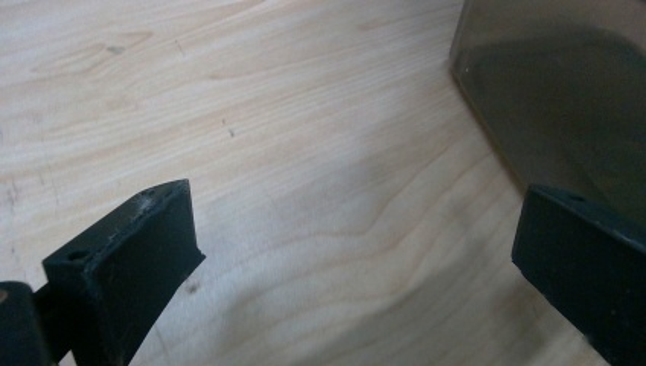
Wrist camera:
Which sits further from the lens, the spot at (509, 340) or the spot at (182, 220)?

The spot at (509, 340).

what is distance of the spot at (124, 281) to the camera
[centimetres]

Approx. 6.3 cm.

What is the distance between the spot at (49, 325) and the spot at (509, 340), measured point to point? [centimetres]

Approx. 12.7 cm.

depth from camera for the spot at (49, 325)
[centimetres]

Approx. 5.5 cm.

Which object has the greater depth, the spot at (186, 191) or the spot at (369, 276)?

The spot at (369, 276).

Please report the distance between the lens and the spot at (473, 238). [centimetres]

Approx. 13.1 cm.

